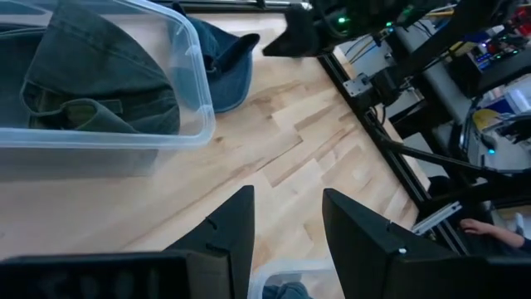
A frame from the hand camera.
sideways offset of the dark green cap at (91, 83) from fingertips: 205 millimeters left
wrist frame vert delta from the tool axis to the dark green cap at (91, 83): 26 millimeters up
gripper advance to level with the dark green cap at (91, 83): 203 millimeters
